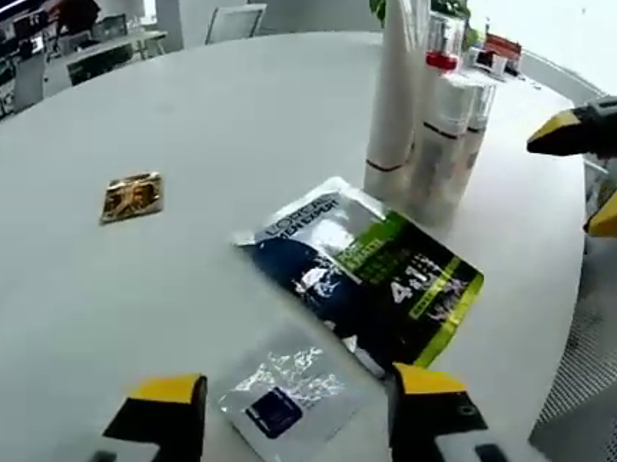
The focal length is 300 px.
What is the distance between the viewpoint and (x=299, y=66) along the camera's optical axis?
613mm

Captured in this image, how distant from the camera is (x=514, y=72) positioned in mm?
1132

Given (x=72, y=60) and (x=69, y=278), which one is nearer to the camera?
(x=69, y=278)

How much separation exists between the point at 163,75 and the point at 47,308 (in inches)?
24.98

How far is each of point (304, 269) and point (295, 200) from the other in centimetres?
7.4

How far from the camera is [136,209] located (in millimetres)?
240

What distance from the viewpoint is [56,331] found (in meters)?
0.148

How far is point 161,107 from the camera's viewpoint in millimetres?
425

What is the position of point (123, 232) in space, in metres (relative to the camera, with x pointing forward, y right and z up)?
(0.221, -0.156, -0.001)

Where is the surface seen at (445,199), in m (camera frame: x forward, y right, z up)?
(0.242, 0.120, 0.027)

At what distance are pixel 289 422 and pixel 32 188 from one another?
40.5 cm

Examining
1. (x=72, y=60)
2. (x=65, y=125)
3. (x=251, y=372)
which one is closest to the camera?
(x=251, y=372)

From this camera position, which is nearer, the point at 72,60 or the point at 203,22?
the point at 72,60

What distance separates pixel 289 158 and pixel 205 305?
0.185 metres

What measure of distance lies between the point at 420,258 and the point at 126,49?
132.71 inches

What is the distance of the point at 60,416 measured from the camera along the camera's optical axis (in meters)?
0.107

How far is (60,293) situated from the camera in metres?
0.170

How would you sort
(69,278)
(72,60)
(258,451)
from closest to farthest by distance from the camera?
(258,451) < (69,278) < (72,60)

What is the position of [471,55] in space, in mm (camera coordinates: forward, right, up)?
(952, 688, 717)

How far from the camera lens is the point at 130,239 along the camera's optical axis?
216 mm

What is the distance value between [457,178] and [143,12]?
6.577 meters

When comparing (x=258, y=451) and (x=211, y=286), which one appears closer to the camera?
(x=258, y=451)

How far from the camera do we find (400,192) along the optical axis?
0.256m
